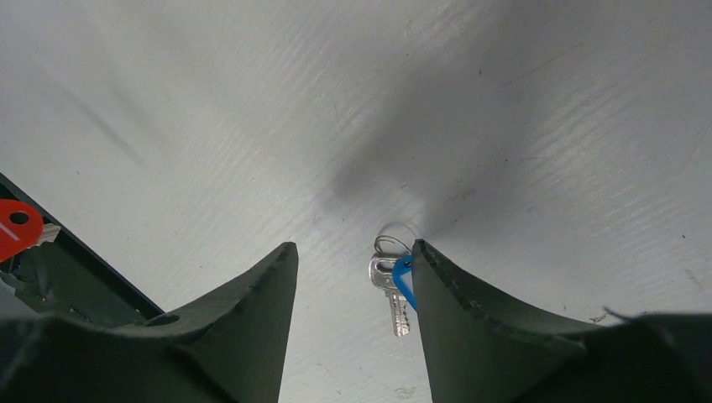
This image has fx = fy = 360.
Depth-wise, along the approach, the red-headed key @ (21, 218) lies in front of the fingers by 1.5 centimetres.
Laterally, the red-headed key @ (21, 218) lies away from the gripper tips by 14.7 centimetres left.
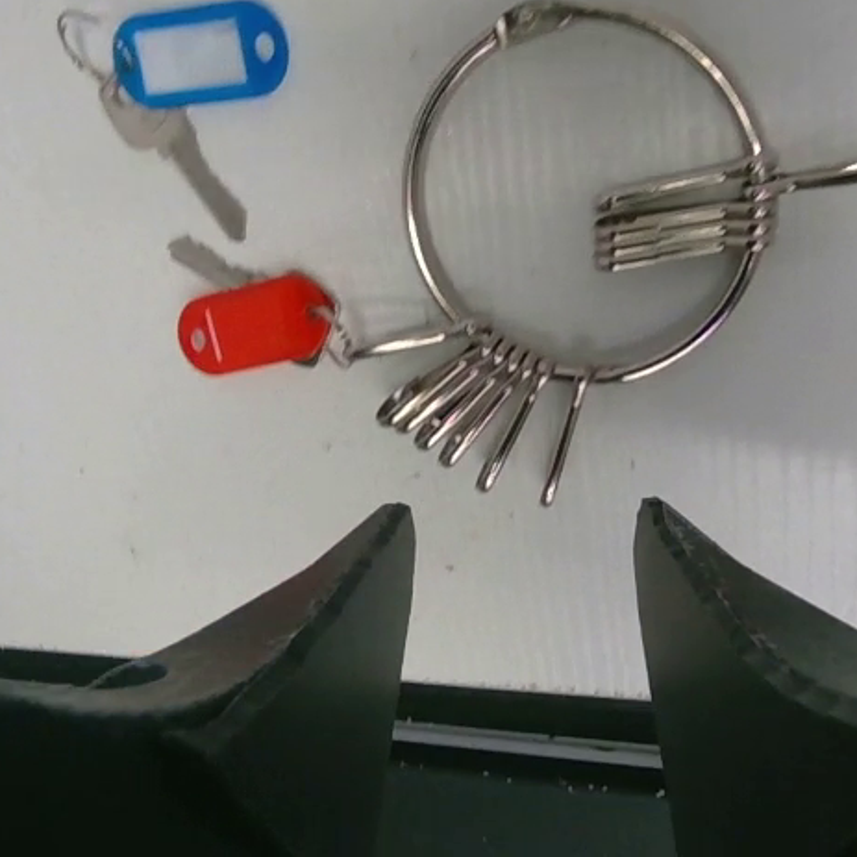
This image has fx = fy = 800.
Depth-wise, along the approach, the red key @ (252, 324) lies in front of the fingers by 7.4 centimetres.
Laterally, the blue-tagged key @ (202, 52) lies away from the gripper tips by 8.1 centimetres left.
